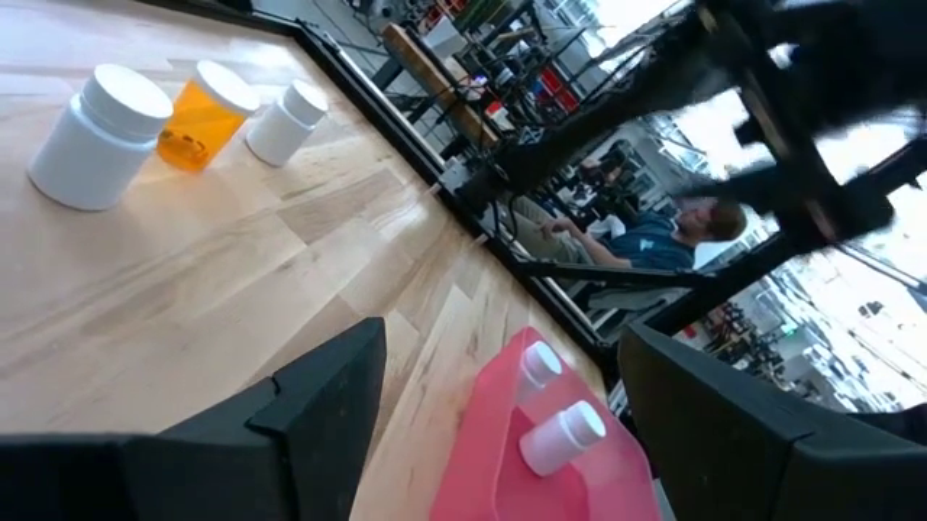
Operator: If the white cap at (217, 80) were picked up and set down at the glossy red-pink basket at (600, 489), which way would it have moved across the image: left or right?
Robot: right
Operator: If the gripper picked up the white cap at (217, 80), would it bring it closer to the camera or farther from the camera to place it at the glossy red-pink basket at (600, 489)?
Robot: farther
Operator: Along the horizontal axis, does the gripper sit right of the smooth white bottle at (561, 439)? (Y/N)
Robot: N
